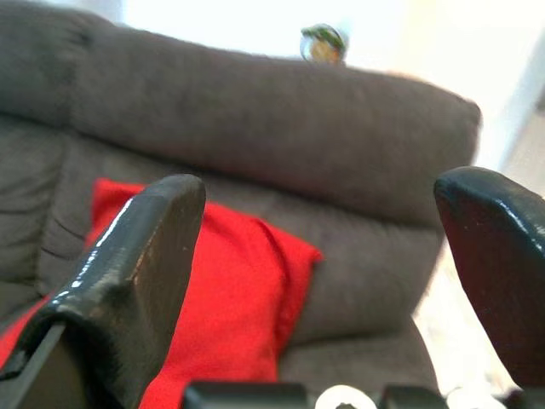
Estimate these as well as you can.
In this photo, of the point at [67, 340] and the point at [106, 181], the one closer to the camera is the point at [67, 340].
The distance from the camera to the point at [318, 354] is 0.503 m.
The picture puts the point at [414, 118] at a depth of 0.454 m.
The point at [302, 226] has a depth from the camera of 0.512 m.
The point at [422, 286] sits 0.515 m from the camera.
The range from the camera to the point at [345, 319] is 0.507 m.
